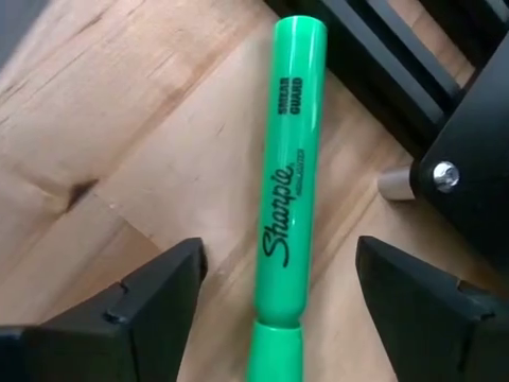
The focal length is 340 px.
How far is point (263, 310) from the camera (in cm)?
9.0
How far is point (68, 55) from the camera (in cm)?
9.0
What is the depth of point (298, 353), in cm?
9.1
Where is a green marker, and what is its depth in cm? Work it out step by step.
Pixel: (298, 67)
Opposite edges: (262, 197), (313, 201)
Size in pixels = √((313 − 262)² + (201 − 197)²) = 51 px
Real size ≈ 1.4 cm
Distance from the camera = focal length × real size / size in pixels = 340 × 1.4 / 51 = 9.3 cm
